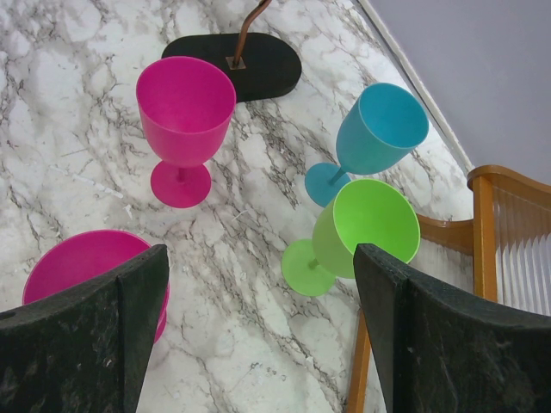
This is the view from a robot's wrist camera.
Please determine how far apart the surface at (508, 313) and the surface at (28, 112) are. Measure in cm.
~51.4 cm.

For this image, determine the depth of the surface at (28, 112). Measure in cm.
~41.4 cm.

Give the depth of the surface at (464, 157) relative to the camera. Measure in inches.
~24.0 in.

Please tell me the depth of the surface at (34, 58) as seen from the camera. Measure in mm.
~445 mm.

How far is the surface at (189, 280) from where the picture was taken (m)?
~0.389 m.

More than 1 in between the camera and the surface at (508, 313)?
Yep.

